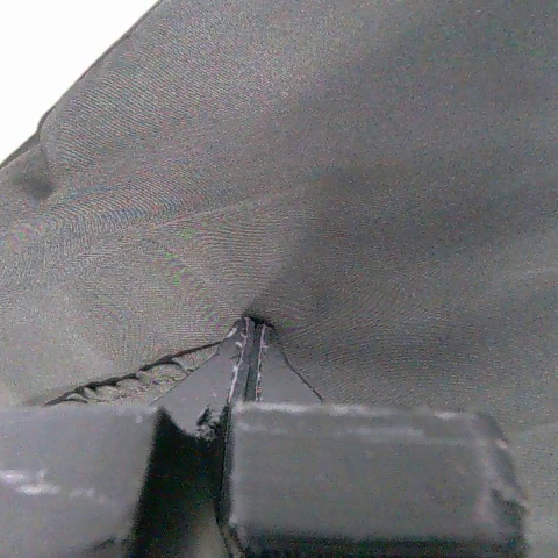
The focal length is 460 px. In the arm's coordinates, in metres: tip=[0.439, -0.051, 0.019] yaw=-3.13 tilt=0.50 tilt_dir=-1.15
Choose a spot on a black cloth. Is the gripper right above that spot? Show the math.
Black cloth: at (405, 183)
Going straight down, the gripper lands at: (258, 329)
Offset right in the picture ≈ 0.042 m
Offset up in the picture ≈ 0.051 m
Picture right, in the arm's axes = (cos(yaw), sin(yaw)) = (cos(-3.13), sin(-3.13)) = (-1.000, -0.012)
Picture up, in the arm's axes = (-sin(yaw), cos(yaw)) = (0.012, -1.000)
Move = offset right · picture right + offset up · picture up = 0.042 · (-1.000, -0.012) + 0.051 · (0.012, -1.000) = (-0.041, -0.052) m
Target = tip + move = (0.439, -0.051) + (-0.041, -0.052) = (0.398, -0.103) m
Length of the move = √((-0.041)² + (-0.052)²) = 0.066 m
Lined up (within 0.02 m)? 0.066 ≥ 0.02, so no
